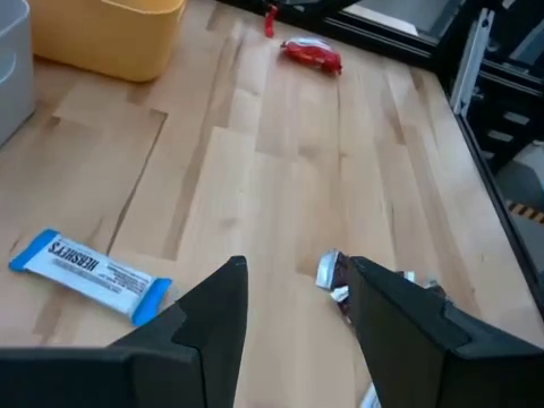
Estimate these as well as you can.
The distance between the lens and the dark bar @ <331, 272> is 27.8cm.
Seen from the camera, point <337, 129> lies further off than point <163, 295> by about 18.1cm.
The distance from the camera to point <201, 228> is 27.8cm.
